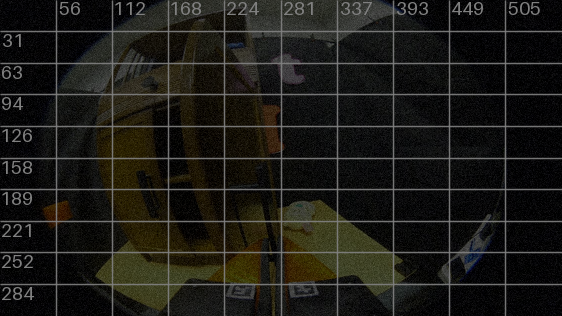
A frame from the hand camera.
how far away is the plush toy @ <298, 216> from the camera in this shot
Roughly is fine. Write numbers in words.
Seventy-one centimetres

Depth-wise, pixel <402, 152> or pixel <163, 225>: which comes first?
Pixel <163, 225>

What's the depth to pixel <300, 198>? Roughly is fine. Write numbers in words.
One hundred five centimetres

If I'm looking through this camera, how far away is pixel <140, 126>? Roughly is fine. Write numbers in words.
Thirty centimetres

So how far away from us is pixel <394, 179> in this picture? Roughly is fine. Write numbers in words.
Seventy-three centimetres

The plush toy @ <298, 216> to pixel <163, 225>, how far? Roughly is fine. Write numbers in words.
Fifty-eight centimetres

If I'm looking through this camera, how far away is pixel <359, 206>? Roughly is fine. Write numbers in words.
One hundred one centimetres

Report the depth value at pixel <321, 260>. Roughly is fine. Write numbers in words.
Forty-five centimetres

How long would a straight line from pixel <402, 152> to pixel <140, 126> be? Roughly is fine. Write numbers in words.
One hundred nine centimetres

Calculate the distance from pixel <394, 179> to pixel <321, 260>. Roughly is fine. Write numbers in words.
Sixty-four centimetres

